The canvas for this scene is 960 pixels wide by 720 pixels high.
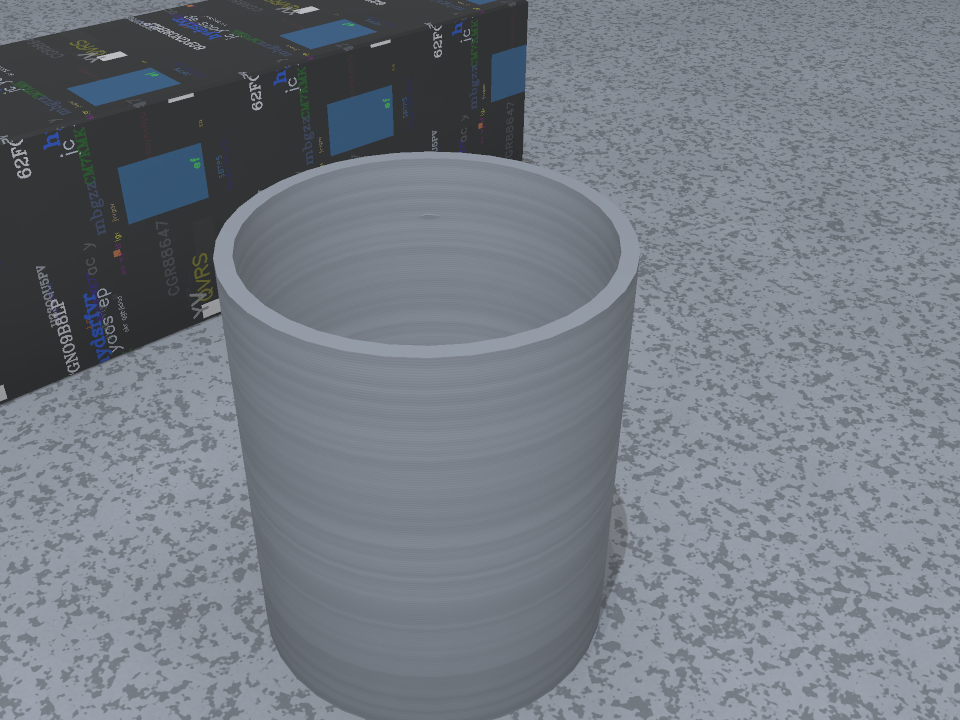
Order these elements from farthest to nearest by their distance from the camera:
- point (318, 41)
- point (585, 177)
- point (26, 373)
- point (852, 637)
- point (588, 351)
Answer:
point (585, 177)
point (318, 41)
point (26, 373)
point (852, 637)
point (588, 351)

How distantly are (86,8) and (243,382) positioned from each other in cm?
44.9

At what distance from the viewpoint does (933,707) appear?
198 millimetres

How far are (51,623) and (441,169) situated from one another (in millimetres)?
119

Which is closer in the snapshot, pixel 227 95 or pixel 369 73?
pixel 227 95

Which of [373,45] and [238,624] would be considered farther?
[373,45]

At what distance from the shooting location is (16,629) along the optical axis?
0.211 metres

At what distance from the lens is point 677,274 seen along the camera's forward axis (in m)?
0.329

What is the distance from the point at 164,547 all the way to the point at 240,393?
74mm

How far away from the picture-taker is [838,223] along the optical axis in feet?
1.174

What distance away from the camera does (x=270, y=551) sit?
187 mm

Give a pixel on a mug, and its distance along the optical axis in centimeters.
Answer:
(435, 452), 15.6 centimeters

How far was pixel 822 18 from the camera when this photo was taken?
54.3cm

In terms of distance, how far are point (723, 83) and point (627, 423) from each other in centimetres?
25.0

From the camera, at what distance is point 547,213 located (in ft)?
0.649

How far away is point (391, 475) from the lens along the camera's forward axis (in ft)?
0.521

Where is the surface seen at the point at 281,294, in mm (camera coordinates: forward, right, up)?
(197, -37, 12)

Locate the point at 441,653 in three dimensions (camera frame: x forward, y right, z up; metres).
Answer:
(0.181, -0.007, -0.050)
